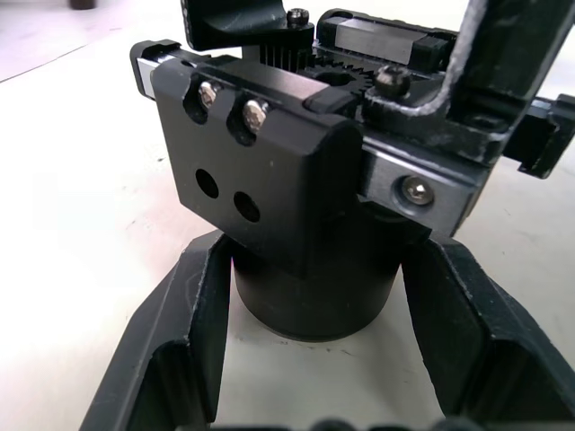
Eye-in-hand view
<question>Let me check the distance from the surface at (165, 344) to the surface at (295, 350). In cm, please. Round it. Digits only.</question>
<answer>5</answer>
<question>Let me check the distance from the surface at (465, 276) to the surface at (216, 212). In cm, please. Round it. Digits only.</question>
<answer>5</answer>
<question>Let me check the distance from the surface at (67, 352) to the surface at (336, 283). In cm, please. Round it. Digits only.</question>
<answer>7</answer>
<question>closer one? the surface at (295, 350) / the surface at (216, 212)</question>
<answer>surface at (216, 212)</answer>
